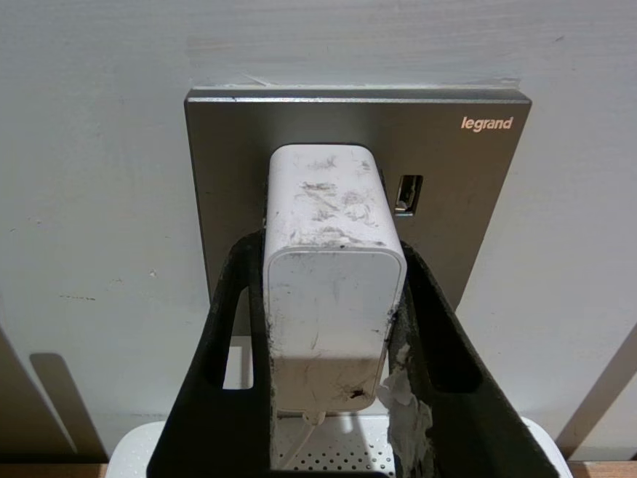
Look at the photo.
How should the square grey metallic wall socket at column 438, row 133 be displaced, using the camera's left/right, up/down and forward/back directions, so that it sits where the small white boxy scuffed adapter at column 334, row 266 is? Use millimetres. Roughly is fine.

30 mm left, then 35 mm down, then 23 mm back

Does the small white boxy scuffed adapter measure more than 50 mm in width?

Nope

